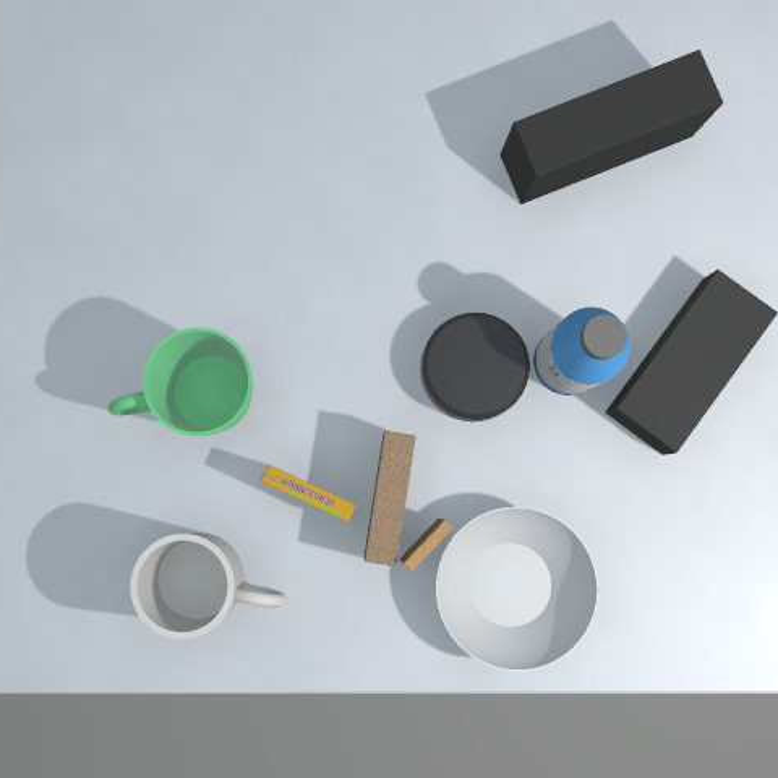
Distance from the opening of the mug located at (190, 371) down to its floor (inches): 3.3
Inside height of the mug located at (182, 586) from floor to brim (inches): 3.3
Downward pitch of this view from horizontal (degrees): 84
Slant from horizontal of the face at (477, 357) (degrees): 0
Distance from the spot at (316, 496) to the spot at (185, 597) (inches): 5.5
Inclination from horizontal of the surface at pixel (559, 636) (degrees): 55
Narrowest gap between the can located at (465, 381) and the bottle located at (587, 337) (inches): 0.3
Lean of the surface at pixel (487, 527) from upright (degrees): 35
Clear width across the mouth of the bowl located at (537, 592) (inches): 4.8
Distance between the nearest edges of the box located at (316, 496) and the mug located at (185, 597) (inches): 2.2
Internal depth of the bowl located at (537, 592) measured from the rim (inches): 1.6
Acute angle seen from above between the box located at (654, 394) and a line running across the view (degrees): 53
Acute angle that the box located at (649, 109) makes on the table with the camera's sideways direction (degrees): 22
